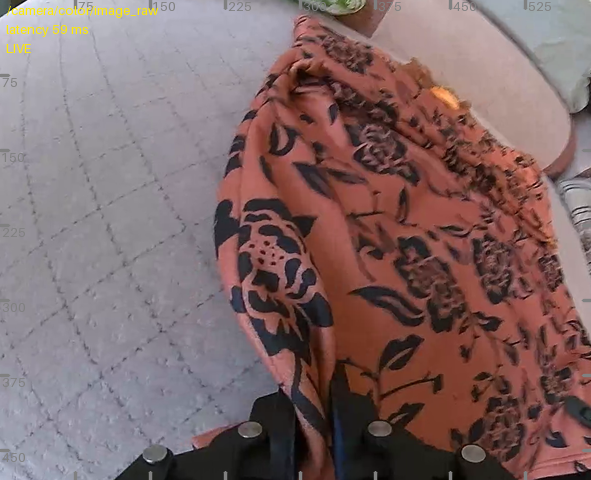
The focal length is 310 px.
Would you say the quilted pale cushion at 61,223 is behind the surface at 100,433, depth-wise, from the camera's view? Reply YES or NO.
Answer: YES
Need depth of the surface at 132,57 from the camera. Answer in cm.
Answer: Seen from the camera, the surface at 132,57 lies at a depth of 20.3cm.
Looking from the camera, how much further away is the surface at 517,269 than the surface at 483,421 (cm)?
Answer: The camera's distance to the surface at 517,269 is greater than its distance to the surface at 483,421 by 10.4cm.
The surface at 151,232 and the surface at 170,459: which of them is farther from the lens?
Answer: Of the surface at 151,232 and the surface at 170,459, the more remote from the camera is the surface at 151,232.
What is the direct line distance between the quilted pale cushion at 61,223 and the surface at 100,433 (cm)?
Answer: The 3D distance between the quilted pale cushion at 61,223 and the surface at 100,433 comes to 10.4cm.
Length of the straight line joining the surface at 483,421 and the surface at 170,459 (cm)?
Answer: The vector from the surface at 483,421 to the surface at 170,459 has a length of 20.0cm.
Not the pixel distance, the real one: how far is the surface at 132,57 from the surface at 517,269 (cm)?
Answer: From the surface at 132,57 to the surface at 517,269 it is 41.6cm.
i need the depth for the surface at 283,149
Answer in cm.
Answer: The distance from the camera to the surface at 283,149 comes out to 16.9cm.
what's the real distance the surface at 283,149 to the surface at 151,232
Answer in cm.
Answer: The surface at 151,232 lies at a distance from the surface at 283,149 of about 8.4cm.
